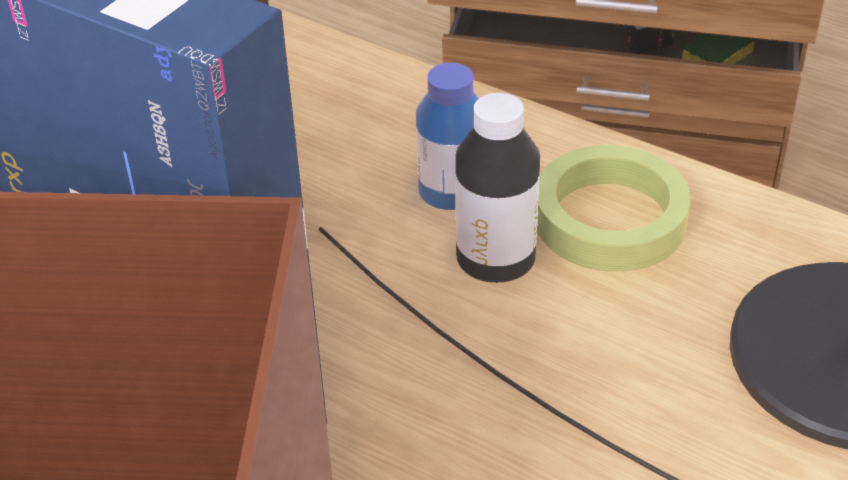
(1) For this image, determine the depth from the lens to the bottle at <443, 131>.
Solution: 0.872 m
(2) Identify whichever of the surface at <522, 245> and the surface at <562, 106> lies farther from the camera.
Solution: the surface at <562, 106>
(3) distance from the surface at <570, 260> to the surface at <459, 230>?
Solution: 0.079 m
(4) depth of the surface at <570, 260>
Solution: 0.874 m
